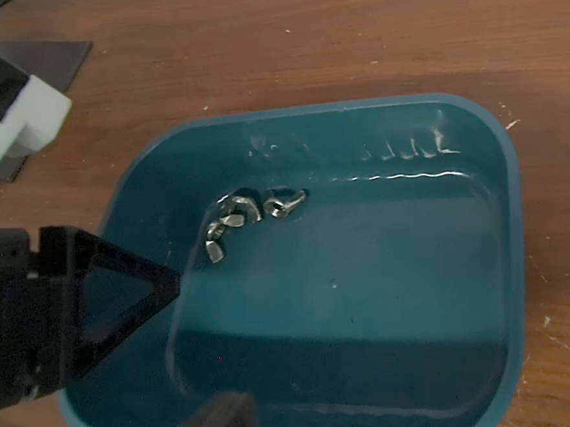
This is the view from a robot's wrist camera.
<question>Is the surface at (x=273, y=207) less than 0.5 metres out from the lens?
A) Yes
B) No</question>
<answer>A</answer>
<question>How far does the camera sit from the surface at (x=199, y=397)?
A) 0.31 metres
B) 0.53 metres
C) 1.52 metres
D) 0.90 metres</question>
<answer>A</answer>
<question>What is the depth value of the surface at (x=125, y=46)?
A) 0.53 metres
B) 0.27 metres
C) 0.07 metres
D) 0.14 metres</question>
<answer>A</answer>
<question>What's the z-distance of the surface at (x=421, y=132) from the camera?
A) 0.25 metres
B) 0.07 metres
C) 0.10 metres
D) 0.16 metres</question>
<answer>A</answer>
